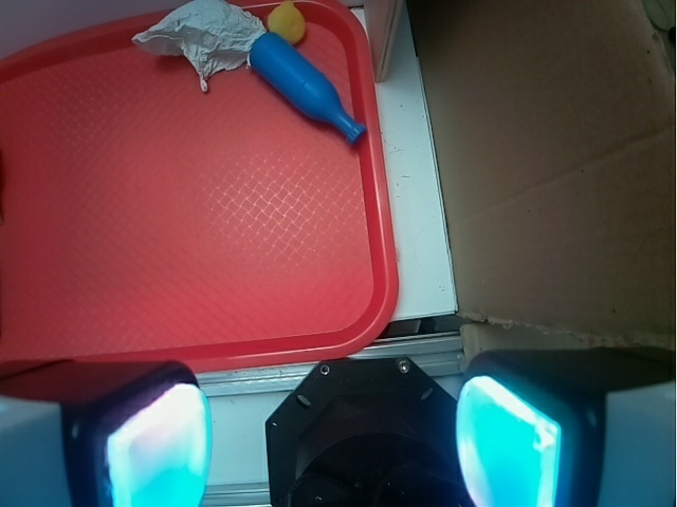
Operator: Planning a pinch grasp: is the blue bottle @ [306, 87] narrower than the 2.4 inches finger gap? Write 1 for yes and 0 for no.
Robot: 1
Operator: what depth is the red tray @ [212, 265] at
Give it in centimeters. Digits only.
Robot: 28.4
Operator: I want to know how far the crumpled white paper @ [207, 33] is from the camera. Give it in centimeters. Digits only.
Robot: 26.0
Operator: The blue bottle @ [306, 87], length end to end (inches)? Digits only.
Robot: 4.5
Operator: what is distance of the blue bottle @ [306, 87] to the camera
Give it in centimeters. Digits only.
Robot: 26.4
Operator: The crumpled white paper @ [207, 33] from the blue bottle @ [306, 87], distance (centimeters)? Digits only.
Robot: 8.8
